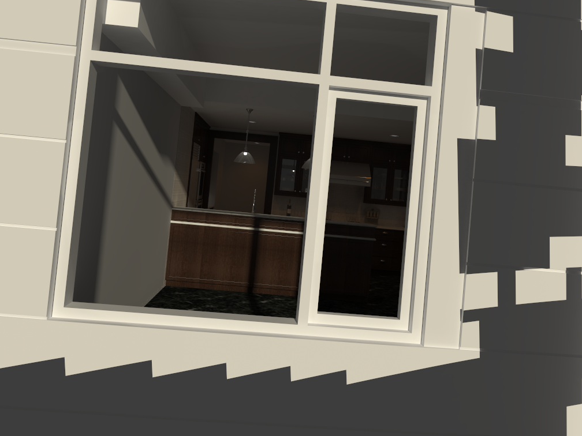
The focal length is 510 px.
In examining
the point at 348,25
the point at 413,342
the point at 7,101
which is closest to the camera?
the point at 7,101

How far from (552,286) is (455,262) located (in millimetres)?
654

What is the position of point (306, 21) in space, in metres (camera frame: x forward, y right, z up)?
(4.39, 0.14, 1.75)

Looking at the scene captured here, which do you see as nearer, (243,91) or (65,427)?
(65,427)

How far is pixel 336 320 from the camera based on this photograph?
338 centimetres

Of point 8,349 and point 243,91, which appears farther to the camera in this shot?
point 243,91

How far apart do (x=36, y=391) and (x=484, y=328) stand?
2761 mm

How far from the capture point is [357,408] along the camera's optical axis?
10.8 ft

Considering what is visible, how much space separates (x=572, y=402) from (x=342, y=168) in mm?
6950

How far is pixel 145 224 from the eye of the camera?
18.3 feet

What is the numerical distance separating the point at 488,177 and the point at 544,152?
416 millimetres

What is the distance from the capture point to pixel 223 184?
13.8 m

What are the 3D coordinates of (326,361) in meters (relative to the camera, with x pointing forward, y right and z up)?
(3.25, 0.22, -0.88)

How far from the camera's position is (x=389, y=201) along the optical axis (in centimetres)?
1020

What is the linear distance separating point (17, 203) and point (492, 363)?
3.10 meters

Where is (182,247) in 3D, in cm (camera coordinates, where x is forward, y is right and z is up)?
(708, -150, -39)

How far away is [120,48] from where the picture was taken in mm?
3937

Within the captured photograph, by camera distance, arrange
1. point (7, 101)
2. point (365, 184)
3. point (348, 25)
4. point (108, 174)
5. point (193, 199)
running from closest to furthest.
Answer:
point (7, 101) < point (108, 174) < point (348, 25) < point (193, 199) < point (365, 184)

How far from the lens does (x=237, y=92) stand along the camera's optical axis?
271 inches

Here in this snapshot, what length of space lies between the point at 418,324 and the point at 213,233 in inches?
166

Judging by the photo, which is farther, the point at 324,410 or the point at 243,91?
the point at 243,91

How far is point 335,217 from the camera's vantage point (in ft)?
34.4

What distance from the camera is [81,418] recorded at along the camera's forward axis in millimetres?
3168
